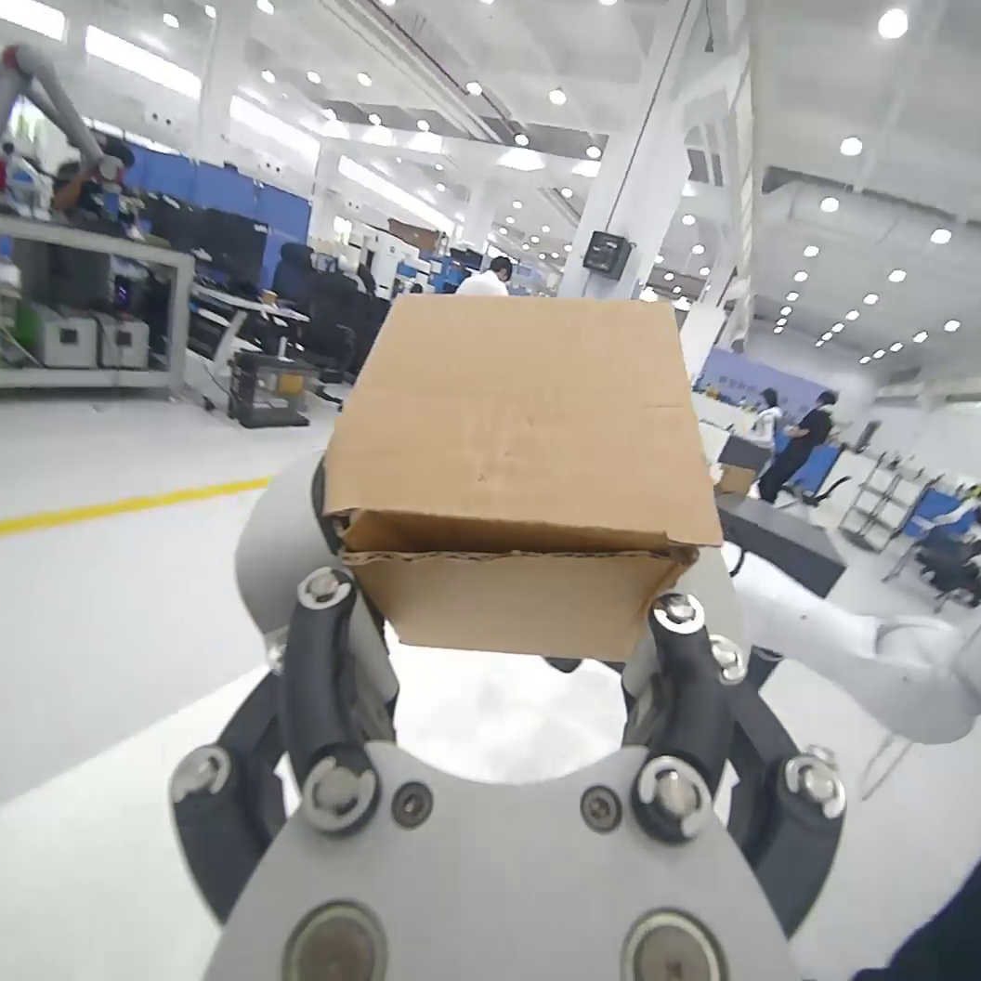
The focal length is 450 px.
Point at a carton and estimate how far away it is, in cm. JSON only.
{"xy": [520, 444], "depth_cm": 9.2}
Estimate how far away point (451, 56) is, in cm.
597.0
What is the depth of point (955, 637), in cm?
41.7
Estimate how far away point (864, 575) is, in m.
4.505
